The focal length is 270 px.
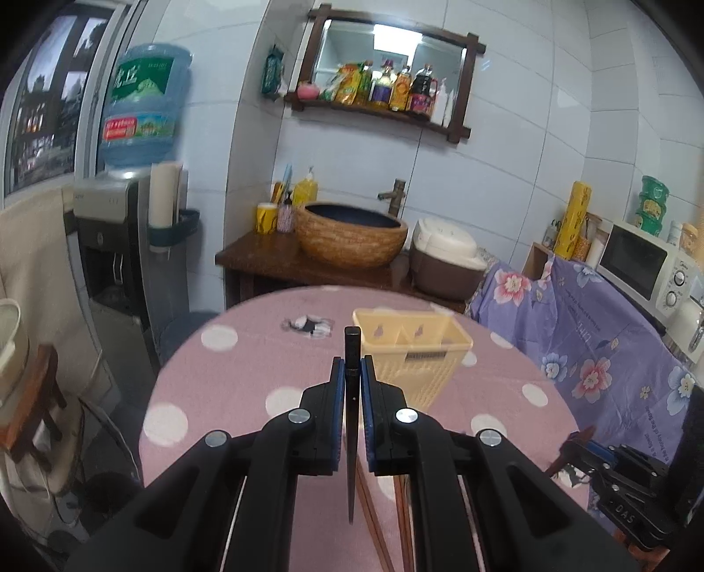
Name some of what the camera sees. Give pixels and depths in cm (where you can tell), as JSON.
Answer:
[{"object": "table", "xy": [246, 379], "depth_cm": 38.4}, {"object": "water dispenser", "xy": [119, 246]}]

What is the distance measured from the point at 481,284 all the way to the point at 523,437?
1.911ft

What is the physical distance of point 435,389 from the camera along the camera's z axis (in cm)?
33.8

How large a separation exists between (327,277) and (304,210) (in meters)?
0.233

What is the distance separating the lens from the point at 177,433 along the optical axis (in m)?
0.264

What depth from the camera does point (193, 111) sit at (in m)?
0.602

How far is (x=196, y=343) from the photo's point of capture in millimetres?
419

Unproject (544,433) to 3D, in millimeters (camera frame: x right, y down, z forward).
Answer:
(355, 256, 356)

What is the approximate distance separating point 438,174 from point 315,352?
0.940 m

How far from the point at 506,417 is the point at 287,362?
40.1 centimetres

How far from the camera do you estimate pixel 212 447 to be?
0.206ft

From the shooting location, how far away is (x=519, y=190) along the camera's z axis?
3.334ft

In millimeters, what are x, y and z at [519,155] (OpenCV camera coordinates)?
(766, -638, 940)

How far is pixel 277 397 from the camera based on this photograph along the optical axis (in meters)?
0.367

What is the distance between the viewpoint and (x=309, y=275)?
76.5 cm

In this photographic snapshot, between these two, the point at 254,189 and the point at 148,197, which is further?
the point at 254,189

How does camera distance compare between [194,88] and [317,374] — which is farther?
[194,88]

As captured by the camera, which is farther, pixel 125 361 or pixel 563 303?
pixel 563 303
